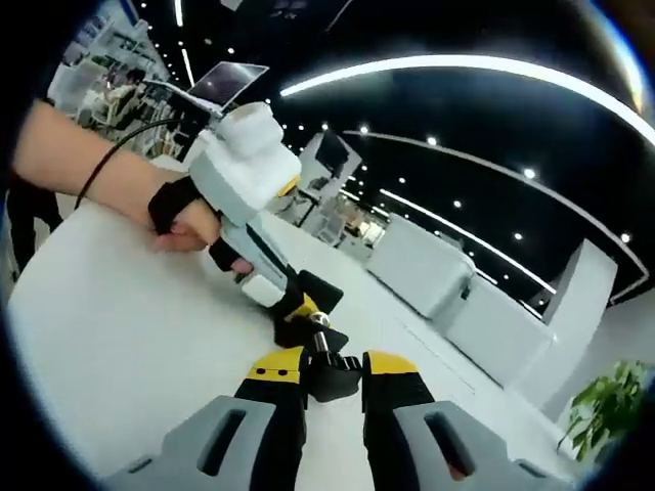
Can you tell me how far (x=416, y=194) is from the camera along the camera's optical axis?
4.868 metres

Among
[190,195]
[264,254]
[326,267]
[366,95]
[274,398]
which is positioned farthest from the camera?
[366,95]

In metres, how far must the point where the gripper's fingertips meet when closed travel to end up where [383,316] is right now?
0.336

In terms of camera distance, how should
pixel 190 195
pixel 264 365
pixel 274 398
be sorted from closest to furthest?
pixel 274 398 < pixel 264 365 < pixel 190 195

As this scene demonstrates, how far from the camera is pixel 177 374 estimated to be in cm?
7.0

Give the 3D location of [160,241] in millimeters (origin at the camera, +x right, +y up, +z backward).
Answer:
(-145, 4, -133)

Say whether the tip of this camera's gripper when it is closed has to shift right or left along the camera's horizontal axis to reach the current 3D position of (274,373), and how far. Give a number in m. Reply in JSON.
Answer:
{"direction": "left", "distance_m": 0.038}

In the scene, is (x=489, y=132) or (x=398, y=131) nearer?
(x=489, y=132)

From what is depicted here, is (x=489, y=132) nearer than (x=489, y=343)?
No

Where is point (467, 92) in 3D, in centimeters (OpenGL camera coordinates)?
(157.5, 186.2, -175.1)

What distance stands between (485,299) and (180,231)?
79.2 cm

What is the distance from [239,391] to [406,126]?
3946mm

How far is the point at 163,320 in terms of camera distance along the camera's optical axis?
0.299ft

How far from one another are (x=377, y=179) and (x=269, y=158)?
521.5 cm

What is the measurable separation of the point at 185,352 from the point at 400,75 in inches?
129.19

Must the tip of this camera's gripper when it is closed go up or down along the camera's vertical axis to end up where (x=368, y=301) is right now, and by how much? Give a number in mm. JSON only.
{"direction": "down", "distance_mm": 70}

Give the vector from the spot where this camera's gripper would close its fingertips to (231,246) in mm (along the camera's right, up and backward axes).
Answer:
(-83, 55, -7)

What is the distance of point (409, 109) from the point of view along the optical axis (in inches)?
107.78

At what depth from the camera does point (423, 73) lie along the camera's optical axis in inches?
74.45

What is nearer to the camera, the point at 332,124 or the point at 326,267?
the point at 326,267

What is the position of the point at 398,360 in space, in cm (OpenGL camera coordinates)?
(2.8, -5.3, -8.7)

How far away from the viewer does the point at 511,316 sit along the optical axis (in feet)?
1.643

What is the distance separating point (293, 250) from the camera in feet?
1.478

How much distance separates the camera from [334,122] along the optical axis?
4.296 m

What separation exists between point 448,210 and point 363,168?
2.289 m

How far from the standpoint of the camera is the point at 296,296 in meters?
0.172
